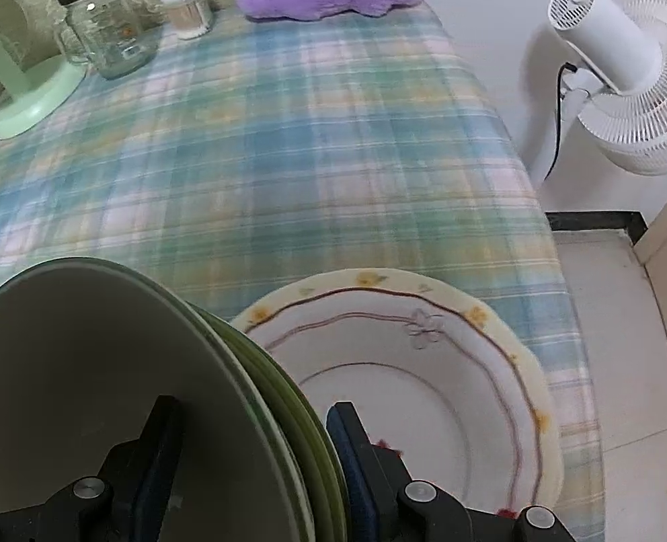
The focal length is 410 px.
Q: Pixel 581,493 closer than 10 centimetres to the lens? Write 1 for yes and 0 for no.
A: 0
Q: What's the distance to pixel 514,249 from the camera position, in cm? Digits only.
A: 28.2
Q: Tell me how far into the scene pixel 565,388 sits, measured from the camera. (Unit: cm) Digits only.
A: 23.3
Q: From the camera's viewpoint, is pixel 488,272 closer in than pixel 108,204? Write 1 for yes and 0 for no.
A: 1
Q: Compare the depth of pixel 518,83 and pixel 263,246. Which is farther?
A: pixel 518,83
Q: How far off is pixel 263,246 from pixel 581,493, in cm? Digits only.
A: 27.9
Q: Work out how far pixel 514,249 is from pixel 565,388. (Unit: cm) Digits only.
A: 10.4
